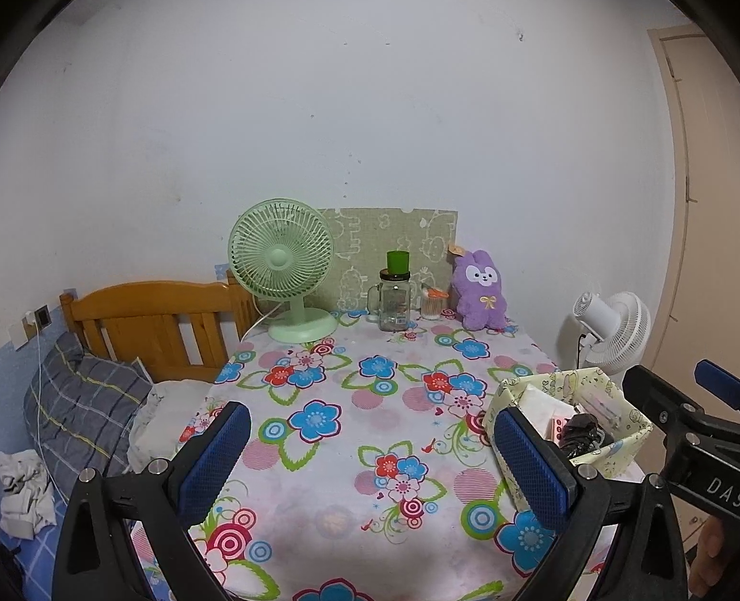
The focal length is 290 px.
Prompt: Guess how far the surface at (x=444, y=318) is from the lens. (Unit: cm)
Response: 76.9

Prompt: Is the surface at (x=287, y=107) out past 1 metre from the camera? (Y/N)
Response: N

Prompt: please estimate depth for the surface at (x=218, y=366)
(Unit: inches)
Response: 33.2

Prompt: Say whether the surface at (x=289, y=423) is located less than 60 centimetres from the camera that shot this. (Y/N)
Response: Y

